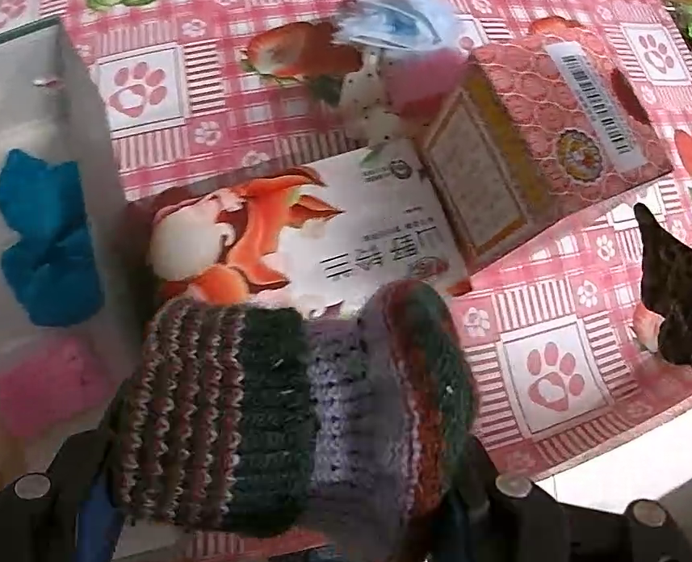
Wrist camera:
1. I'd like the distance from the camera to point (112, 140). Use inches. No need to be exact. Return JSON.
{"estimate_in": 12}
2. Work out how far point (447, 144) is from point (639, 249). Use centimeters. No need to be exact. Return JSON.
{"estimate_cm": 22}
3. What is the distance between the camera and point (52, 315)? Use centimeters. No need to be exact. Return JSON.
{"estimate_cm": 25}
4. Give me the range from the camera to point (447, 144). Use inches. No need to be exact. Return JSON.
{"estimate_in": 9}
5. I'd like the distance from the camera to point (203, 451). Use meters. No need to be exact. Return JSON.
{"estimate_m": 0.08}
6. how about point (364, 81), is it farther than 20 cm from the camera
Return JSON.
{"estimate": true}
